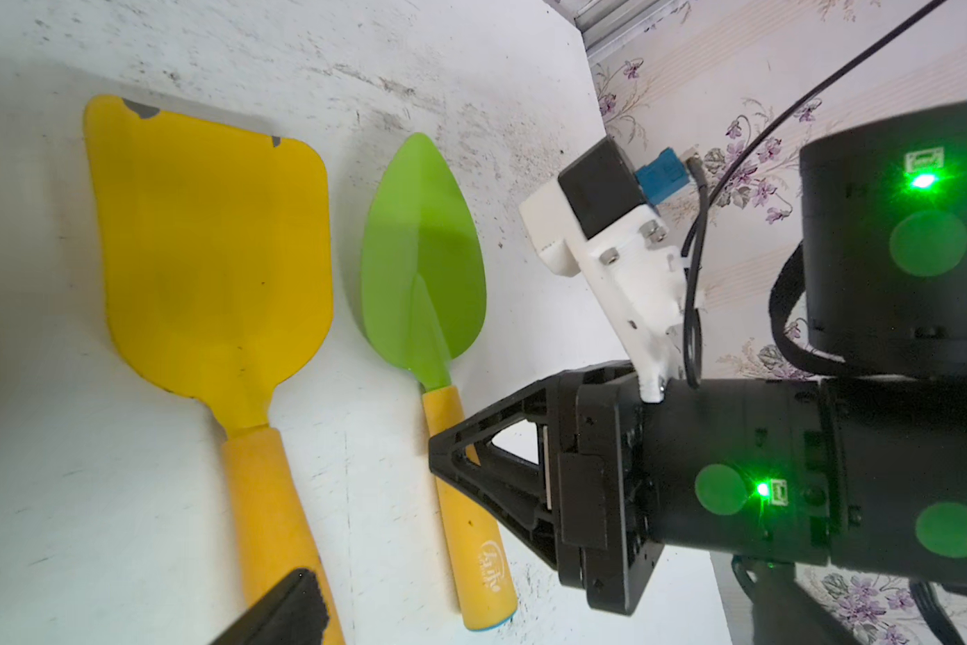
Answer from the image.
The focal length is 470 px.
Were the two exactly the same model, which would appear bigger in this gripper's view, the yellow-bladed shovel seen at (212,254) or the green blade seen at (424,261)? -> The yellow-bladed shovel.
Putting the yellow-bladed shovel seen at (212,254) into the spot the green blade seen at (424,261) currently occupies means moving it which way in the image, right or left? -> Right.
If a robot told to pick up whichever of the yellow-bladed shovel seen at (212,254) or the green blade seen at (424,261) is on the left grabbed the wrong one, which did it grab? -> The green blade.
